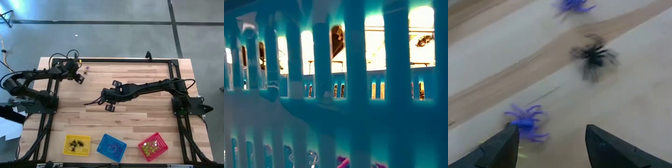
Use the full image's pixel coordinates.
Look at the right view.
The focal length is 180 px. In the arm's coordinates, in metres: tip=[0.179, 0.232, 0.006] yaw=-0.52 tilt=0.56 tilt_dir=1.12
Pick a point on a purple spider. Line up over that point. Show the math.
Purple spider: pixel (527, 121)
Going straight down, the gripper lands at: (553, 134)
Offset right in the picture ~ -0.018 m
Offset up in the picture ~ 0.009 m
Picture right, in the arm's axes = (cos(yaw), sin(yaw)) = (cos(-0.52), sin(-0.52)) = (0.868, -0.497)
Picture up, in the arm's axes = (-sin(yaw), cos(yaw)) = (0.497, 0.868)
Move = offset right * picture right + offset up * picture up = -0.018 * (0.868, -0.497) + 0.009 * (0.497, 0.868) = (-0.011, 0.017) m
New position = tip + move = (0.179, 0.232) + (-0.011, 0.017) = (0.168, 0.249) m
Distance to move = sqrt((-0.011)**2 + 0.017**2) = 0.02025 m
Lined up before the move (within 0.02 m)? 0.02025 >= 0.02, so no
